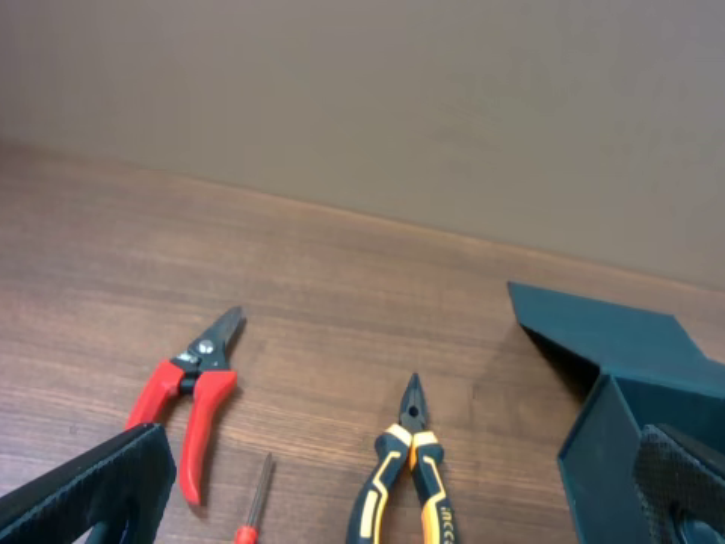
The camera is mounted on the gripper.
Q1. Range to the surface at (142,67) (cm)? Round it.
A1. About 57cm

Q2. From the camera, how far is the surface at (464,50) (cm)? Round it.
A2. About 52cm

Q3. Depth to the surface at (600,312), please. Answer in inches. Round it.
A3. About 20in

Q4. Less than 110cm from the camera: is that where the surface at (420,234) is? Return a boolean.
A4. True

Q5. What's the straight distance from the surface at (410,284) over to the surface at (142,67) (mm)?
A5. About 388mm

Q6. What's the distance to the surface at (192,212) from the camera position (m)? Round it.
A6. About 0.55m

